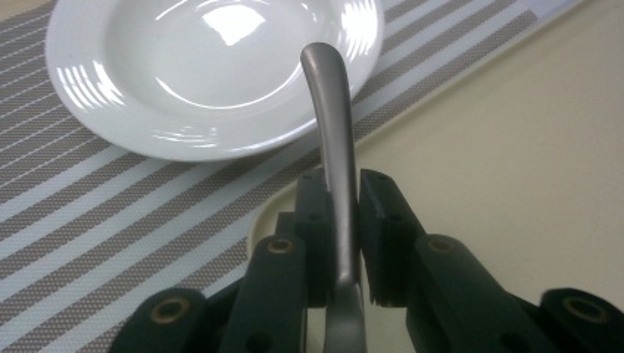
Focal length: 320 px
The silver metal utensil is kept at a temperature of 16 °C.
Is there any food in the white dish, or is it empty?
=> The white dish is empty.
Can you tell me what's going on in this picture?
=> A dark gripper holds a silver metal utensil over a cream-coloured surface, with a shiny white dish on a striped mat nearby.
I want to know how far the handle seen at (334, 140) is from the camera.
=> 9.6 cm.
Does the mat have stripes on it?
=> Yes, the mat is striped.
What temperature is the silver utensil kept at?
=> The silver utensil is kept at 16 °C.
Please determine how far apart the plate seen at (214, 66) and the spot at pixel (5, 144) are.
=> 14.1 cm.
